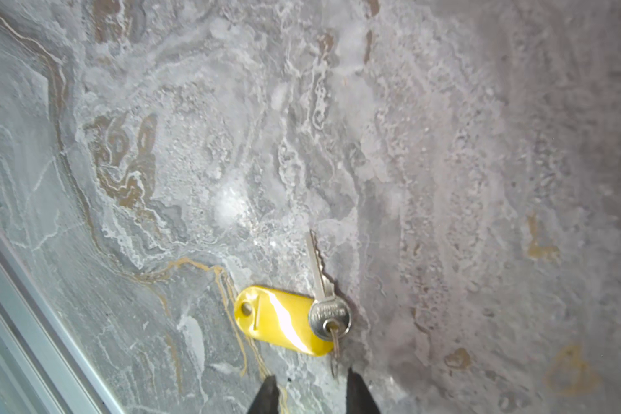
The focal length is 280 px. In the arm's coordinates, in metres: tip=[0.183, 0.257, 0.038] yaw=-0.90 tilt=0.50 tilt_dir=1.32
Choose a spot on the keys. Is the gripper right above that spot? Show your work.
Keys: pixel (327, 308)
Going straight down, the gripper lands at: (326, 354)
Error right in the image: about 0.001 m
Error up in the image: about 0.019 m
Image right, in the arm's axes = (cos(yaw), sin(yaw)) = (cos(-0.90), sin(-0.90)) = (0.622, -0.783)
Image up, in the arm's axes = (-sin(yaw), cos(yaw)) = (0.783, 0.622)
Move = error right * image right + error up * image up = 0.001 * (0.622, -0.783) + 0.019 * (0.783, 0.622) = (0.015, 0.011) m
New position = tip + move = (0.183, 0.257) + (0.015, 0.011) = (0.198, 0.268) m
Distance to move = sqrt(0.015^2 + 0.011^2) = 0.019 m
Lined up (within 0.02 m)? 0.019 < 0.02, so yes
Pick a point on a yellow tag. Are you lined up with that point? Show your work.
Yellow tag: pixel (281, 320)
Going straight down, the gripper lands at: (326, 354)
Error right in the image: about -0.020 m
Error up in the image: about 0.012 m
Image right, in the arm's axes = (cos(yaw), sin(yaw)) = (cos(-0.90), sin(-0.90)) = (0.622, -0.783)
Image up, in the arm's axes = (-sin(yaw), cos(yaw)) = (0.783, 0.622)
Move = error right * image right + error up * image up = -0.020 * (0.622, -0.783) + 0.012 * (0.783, 0.622) = (-0.003, 0.023) m
New position = tip + move = (0.183, 0.257) + (-0.003, 0.023) = (0.180, 0.280) m
Distance to move = sqrt((-0.003)^2 + 0.023^2) = 0.023 m
Lined up (within 0.02 m)? 0.023 >= 0.02, so no
